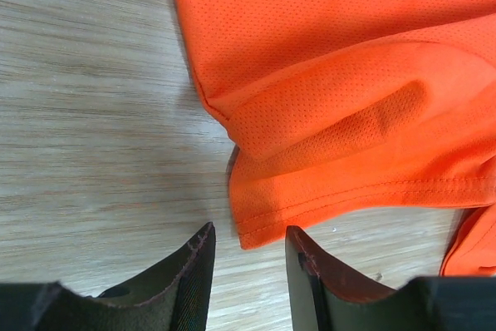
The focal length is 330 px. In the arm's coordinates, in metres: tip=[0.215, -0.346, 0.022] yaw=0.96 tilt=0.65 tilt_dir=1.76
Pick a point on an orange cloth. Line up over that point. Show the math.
Orange cloth: at (356, 100)
Spot straight below the gripper: (246, 228)
Gap right in the picture ≈ 0.036 m
Gap up in the picture ≈ 0.059 m
Picture right, in the arm's axes = (cos(yaw), sin(yaw)) = (cos(0.96), sin(0.96)) = (0.574, 0.819)
Picture up, in the arm's axes = (-sin(yaw), cos(yaw)) = (-0.819, 0.574)
Move = gap right × picture right + gap up × picture up = 0.036 × (0.574, 0.819) + 0.059 × (-0.819, 0.574) = (-0.028, 0.063) m
Target = tip + move = (0.215, -0.346) + (-0.028, 0.063) = (0.187, -0.283) m
Distance to move = √((-0.028)² + 0.063²) = 0.069 m
Already lined up (within 0.02 m)? 0.069 ≥ 0.02, so no
